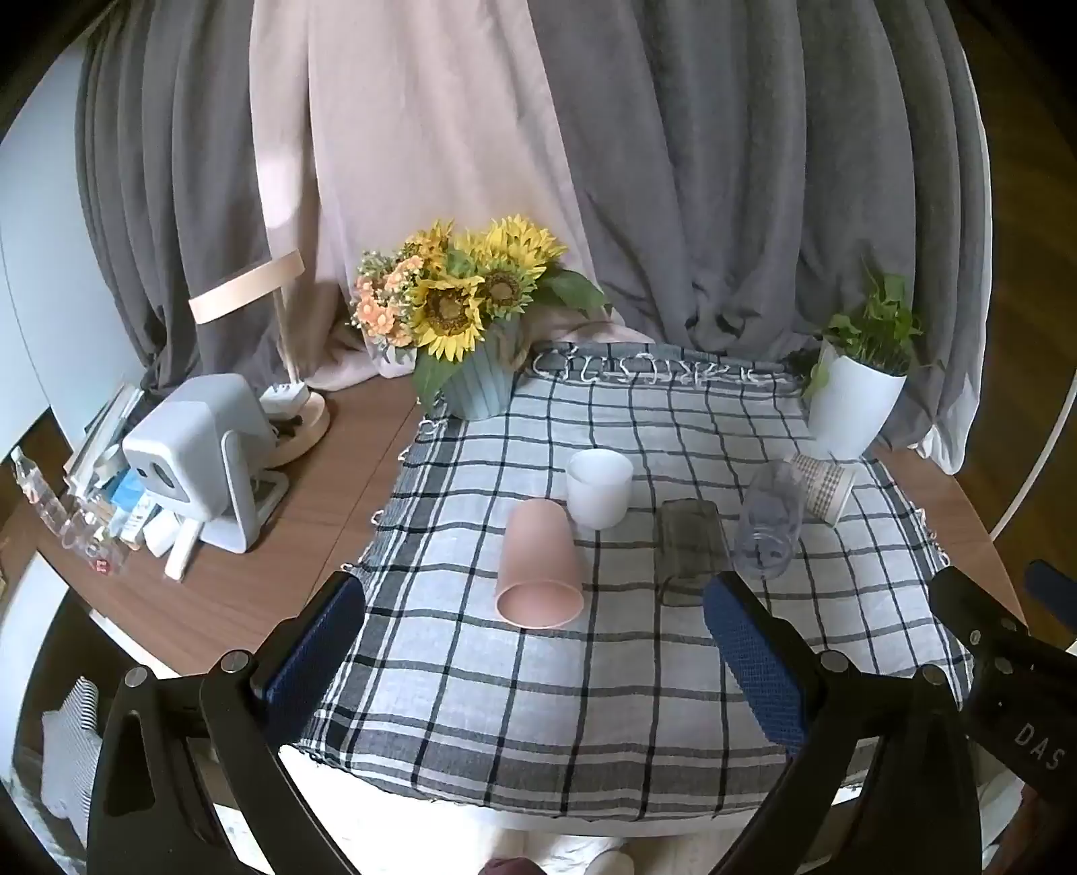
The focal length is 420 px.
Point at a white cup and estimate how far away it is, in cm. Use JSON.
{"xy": [600, 488], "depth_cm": 38.3}
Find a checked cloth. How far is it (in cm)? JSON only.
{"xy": [539, 687], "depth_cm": 30.1}
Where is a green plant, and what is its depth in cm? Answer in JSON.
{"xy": [859, 383], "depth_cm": 40.4}
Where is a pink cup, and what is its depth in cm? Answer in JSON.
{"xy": [537, 566], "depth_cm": 31.7}
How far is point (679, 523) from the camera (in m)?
0.384
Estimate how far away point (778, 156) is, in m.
0.355
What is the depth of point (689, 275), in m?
0.540
